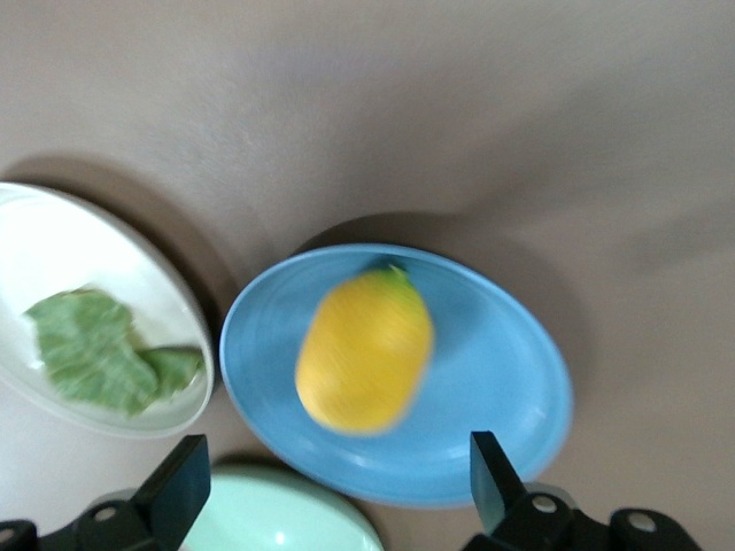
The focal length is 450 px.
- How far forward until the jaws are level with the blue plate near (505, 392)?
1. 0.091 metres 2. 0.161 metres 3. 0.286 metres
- 1.
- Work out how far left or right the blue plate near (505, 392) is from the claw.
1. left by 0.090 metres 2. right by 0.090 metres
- 2.
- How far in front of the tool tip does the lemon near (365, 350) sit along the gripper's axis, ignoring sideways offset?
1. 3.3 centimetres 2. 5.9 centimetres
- 1.
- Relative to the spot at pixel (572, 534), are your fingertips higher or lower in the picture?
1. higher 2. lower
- 1.
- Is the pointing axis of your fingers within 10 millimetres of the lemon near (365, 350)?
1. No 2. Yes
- 1.
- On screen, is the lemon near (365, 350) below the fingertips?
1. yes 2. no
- 2.
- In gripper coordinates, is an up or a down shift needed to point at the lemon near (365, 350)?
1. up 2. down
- 1.
